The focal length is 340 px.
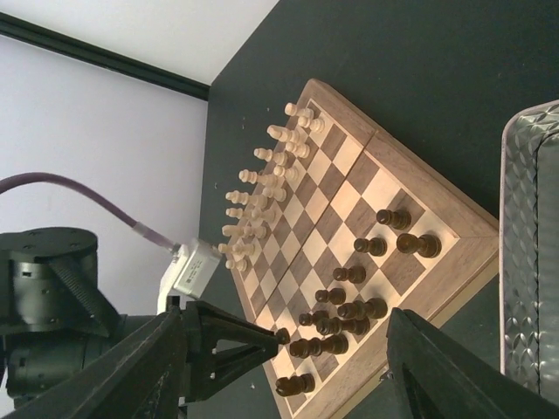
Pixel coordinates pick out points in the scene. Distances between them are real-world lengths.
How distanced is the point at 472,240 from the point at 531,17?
0.519 feet

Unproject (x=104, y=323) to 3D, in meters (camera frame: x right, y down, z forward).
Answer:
(-0.127, 0.084, 0.251)

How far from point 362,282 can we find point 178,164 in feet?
2.031

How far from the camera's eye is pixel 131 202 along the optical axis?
0.732 m

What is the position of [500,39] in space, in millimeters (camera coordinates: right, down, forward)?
(164, -124, 246)

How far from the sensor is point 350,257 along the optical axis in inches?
12.11

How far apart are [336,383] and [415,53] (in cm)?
30.6

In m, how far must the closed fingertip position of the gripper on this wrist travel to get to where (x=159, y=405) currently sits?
0.036

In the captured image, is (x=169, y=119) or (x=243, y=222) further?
(x=169, y=119)

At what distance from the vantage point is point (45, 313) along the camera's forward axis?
0.231 metres

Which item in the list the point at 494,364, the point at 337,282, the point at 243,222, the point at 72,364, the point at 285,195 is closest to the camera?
the point at 494,364

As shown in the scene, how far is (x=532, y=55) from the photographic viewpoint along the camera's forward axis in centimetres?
22.7

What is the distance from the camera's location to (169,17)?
2.096ft

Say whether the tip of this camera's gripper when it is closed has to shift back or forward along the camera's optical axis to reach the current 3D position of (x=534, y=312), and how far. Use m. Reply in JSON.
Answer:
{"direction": "forward", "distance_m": 0.103}

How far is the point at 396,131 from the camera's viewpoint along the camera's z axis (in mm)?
316

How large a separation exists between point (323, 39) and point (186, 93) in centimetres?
50.1

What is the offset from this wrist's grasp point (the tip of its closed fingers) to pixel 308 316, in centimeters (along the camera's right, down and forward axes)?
(2.7, 6.4, 21.9)

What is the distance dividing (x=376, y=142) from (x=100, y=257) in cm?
60.1

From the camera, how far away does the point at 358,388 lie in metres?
0.282

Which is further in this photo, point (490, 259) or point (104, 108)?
point (104, 108)

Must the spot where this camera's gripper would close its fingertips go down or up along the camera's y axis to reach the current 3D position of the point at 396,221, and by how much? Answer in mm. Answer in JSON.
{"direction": "up", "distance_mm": 25}

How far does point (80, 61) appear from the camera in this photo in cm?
72.6

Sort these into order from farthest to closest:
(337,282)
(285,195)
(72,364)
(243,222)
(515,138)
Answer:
(243,222), (285,195), (337,282), (72,364), (515,138)

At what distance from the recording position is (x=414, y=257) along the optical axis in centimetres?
25.3

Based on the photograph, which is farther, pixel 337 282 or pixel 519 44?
pixel 337 282

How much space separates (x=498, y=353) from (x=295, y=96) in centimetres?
37.5

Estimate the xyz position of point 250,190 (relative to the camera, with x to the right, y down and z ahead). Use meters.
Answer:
(-0.041, -0.032, 0.546)
